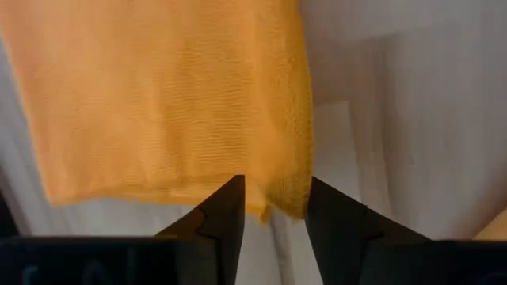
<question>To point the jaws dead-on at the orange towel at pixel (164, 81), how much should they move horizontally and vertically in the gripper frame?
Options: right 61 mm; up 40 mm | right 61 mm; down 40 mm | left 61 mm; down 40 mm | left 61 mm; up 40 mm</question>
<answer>left 61 mm; up 40 mm</answer>
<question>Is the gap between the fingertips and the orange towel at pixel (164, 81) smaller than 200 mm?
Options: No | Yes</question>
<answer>Yes</answer>
